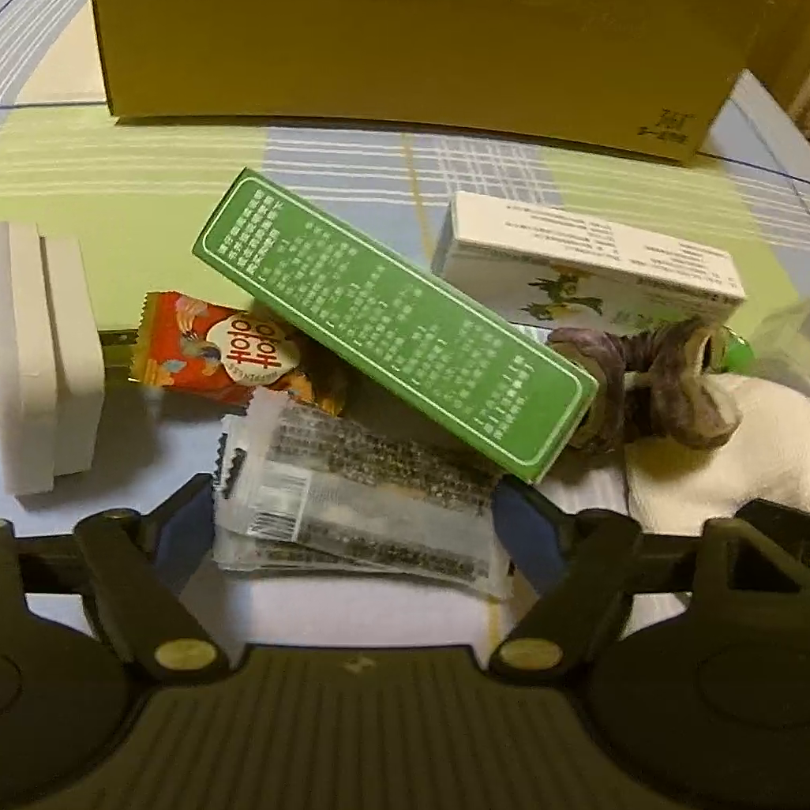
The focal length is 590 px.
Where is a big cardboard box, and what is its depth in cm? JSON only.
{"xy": [415, 16], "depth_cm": 22.7}
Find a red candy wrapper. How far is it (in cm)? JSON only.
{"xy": [226, 355], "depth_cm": 17.1}
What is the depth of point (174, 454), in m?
0.174
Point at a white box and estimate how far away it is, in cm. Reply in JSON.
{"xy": [589, 260], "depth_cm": 19.6}
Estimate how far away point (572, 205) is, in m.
0.272
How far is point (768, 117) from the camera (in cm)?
38.7
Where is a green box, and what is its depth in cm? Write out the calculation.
Location: (391, 324)
Edges: (361, 370), (426, 272)
Apparent size = sqrt((426 - 361)**2 + (370 - 272)**2) = 118 px
Physical size ~ 2.9 cm
Distance = focal length * physical size / apparent size = 590 * 2.9 / 118 = 14.5 cm
